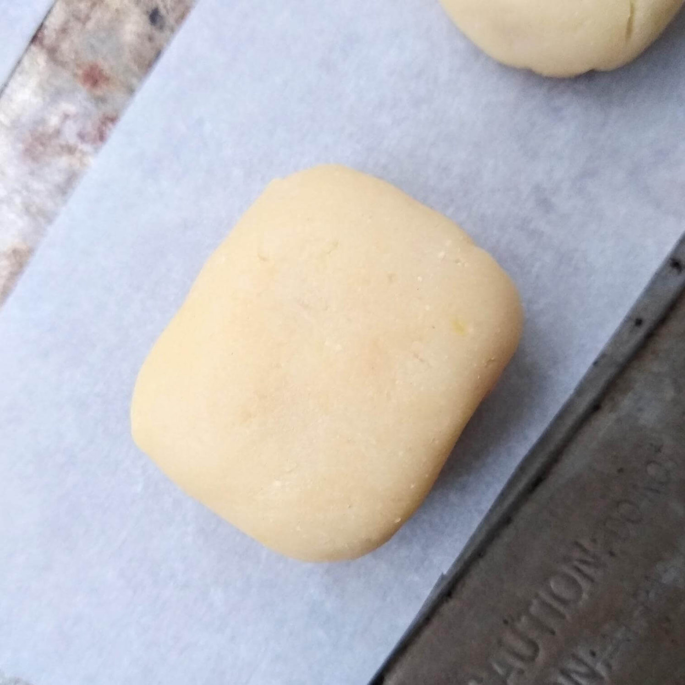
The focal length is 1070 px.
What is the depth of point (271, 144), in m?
0.166
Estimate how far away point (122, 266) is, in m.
0.165
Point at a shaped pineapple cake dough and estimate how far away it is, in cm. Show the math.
Position in the image: (326, 363)
Edges: (216, 511), (435, 212)
Apparent size = sqrt((435 - 216)**2 + (511 - 212)**2) = 371 px
Physical size ~ 4.9 cm
Depth = focal length * physical size / apparent size = 1070 * 4.9 / 371 = 14.1 cm
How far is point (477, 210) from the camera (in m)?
0.162
